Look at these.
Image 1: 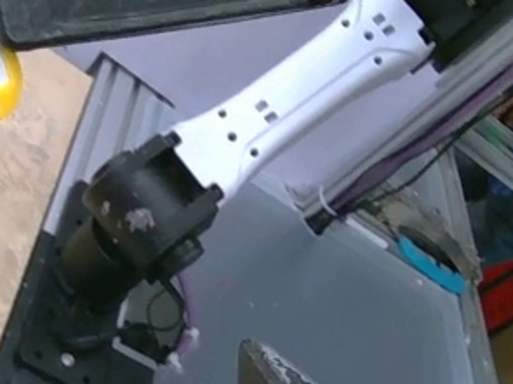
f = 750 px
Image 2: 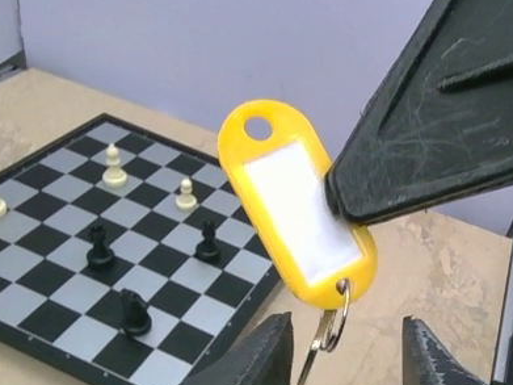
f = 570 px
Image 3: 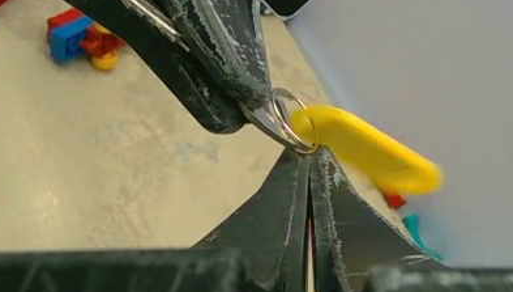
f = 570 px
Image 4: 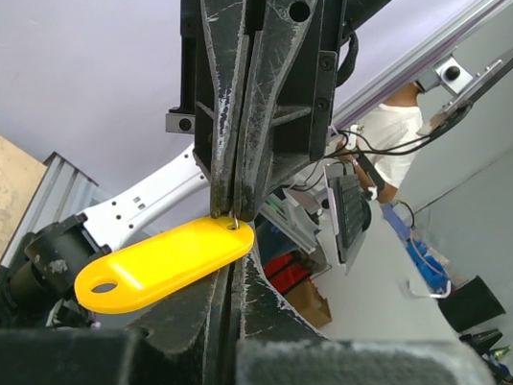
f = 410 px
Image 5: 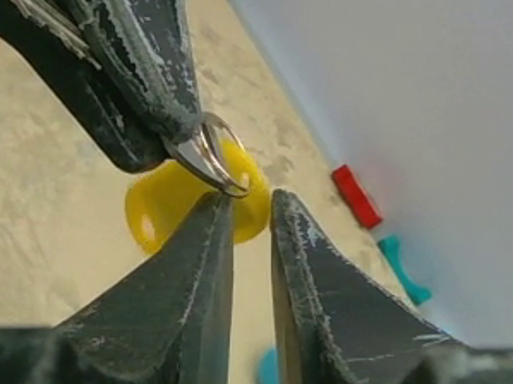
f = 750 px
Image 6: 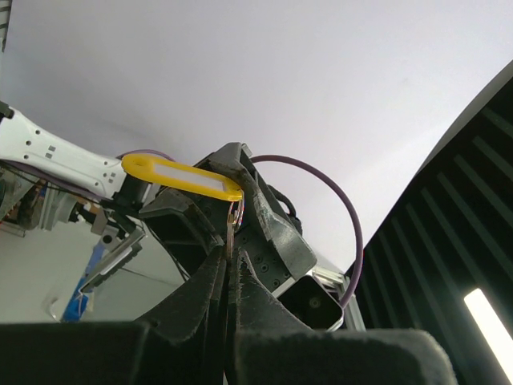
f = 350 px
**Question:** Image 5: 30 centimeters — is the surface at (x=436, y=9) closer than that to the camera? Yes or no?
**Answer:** no

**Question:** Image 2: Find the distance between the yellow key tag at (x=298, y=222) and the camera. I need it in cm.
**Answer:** 12 centimeters

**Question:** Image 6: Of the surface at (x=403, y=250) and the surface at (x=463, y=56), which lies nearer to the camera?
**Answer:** the surface at (x=463, y=56)

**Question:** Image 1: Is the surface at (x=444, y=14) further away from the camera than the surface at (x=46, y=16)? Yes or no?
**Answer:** yes

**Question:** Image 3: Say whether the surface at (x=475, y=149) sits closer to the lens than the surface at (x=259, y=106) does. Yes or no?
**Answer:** no

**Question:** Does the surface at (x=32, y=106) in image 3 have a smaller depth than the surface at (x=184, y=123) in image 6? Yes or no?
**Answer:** yes

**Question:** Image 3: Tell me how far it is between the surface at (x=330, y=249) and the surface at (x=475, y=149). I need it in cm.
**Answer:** 69 centimeters

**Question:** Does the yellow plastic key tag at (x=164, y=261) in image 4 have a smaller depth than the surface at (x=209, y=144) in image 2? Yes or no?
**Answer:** yes

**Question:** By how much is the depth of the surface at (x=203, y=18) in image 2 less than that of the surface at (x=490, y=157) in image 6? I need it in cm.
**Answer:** 140 centimeters

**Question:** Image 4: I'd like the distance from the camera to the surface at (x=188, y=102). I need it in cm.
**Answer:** 20 centimeters

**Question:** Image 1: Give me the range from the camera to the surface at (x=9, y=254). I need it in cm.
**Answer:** 56 centimeters

